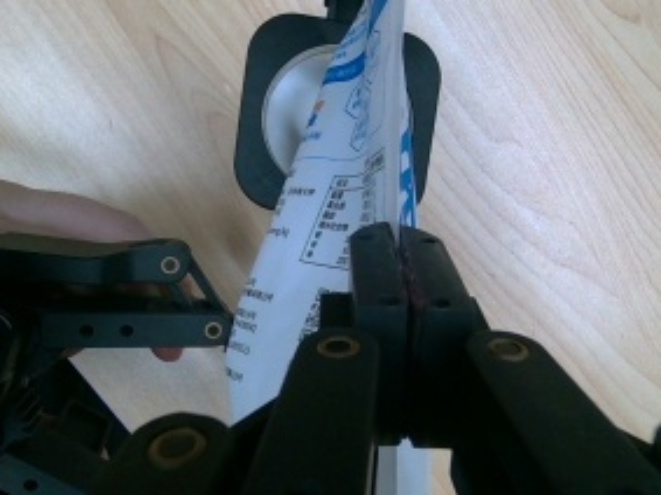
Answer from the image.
point column 164, row 45 compared to point column 515, row 407, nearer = point column 515, row 407
point column 608, row 297 compared to point column 211, row 302, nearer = point column 211, row 302
point column 176, row 178 compared to point column 71, row 215, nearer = point column 71, row 215
point column 412, row 45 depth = 189 mm
point column 608, row 297–point column 164, row 45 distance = 282 mm
